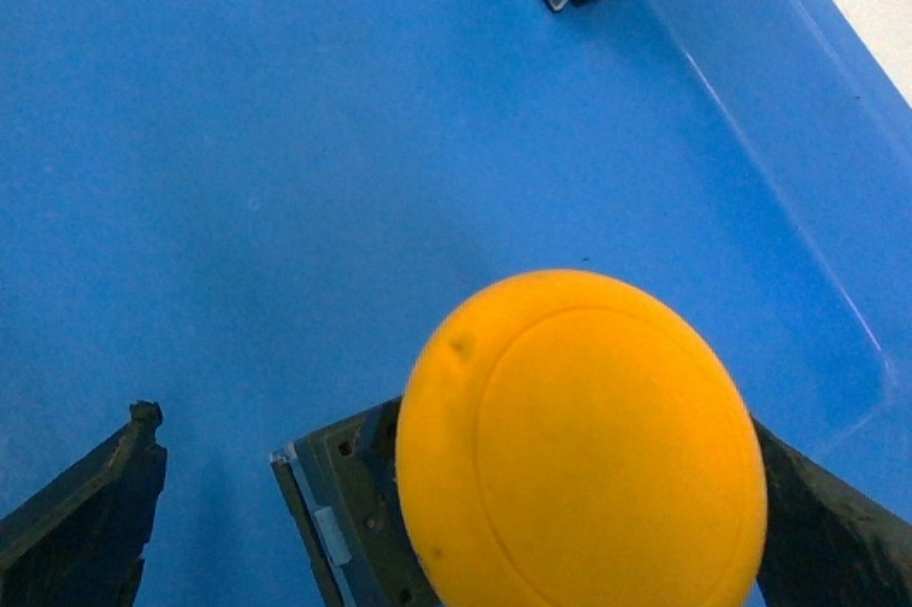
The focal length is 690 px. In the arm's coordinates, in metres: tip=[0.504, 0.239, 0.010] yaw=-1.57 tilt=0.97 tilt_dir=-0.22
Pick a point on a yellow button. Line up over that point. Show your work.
Yellow button: pixel (581, 469)
Spot straight below the gripper: (440, 441)
Error right in the image ≈ -0.002 m
Error up in the image ≈ -0.010 m
Image right, in the arm's axes = (cos(yaw), sin(yaw)) = (cos(-1.57), sin(-1.57)) = (0.001, -1.000)
Image up, in the arm's axes = (-sin(yaw), cos(yaw)) = (1.000, 0.001)
Move = error right × image right + error up × image up = -0.002 × (0.001, -1.000) + (-0.010) × (1.000, 0.001) = (-0.010, 0.002) m
Goal = tip + move = (0.504, 0.239) + (-0.010, 0.002) = (0.494, 0.241) m
Distance to move = √((-0.010)² + 0.002²) = 0.010 m
Lined up to begin with (within 0.02 m)? 0.010 < 0.02, so yes
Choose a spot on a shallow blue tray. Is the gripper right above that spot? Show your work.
Shallow blue tray: pixel (183, 133)
Spot straight below the gripper: (440, 441)
Error right in the image ≈ -0.043 m
Error up in the image ≈ 0.067 m
Image right, in the arm's axes = (cos(yaw), sin(yaw)) = (cos(-1.57), sin(-1.57)) = (0.001, -1.000)
Image up, in the arm's axes = (-sin(yaw), cos(yaw)) = (1.000, 0.001)
Move = error right × image right + error up × image up = -0.043 × (0.001, -1.000) + 0.067 × (1.000, 0.001) = (0.067, 0.043) m
Goal = tip + move = (0.504, 0.239) + (0.067, 0.043) = (0.571, 0.282) m
Distance to move = √(0.067² + 0.043²) = 0.080 m
Lined up (within 0.02 m)? 0.080 ≥ 0.02, so no
